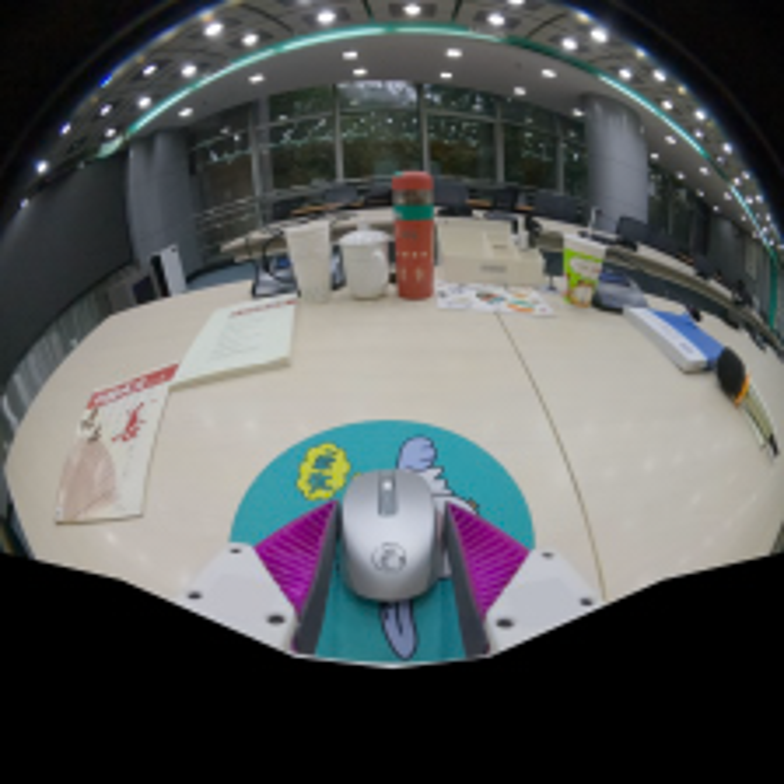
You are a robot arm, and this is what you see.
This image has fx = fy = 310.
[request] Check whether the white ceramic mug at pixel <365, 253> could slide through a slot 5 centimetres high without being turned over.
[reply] no
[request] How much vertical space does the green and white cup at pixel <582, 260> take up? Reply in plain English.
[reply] It stands 12.8 centimetres high.
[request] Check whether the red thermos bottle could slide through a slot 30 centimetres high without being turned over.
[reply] yes
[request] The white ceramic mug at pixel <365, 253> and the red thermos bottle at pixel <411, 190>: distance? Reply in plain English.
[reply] About 13.0 centimetres.
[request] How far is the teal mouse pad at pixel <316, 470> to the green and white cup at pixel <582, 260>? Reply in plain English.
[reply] The distance is about 52.7 centimetres.
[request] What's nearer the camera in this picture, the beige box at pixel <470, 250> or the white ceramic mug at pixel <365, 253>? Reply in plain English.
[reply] The white ceramic mug is closer to the camera.
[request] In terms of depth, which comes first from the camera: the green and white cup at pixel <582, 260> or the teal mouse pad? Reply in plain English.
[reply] Pretty sure it's the teal mouse pad.
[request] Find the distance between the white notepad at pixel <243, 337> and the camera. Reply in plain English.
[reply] Estimated at 42.3 centimetres.
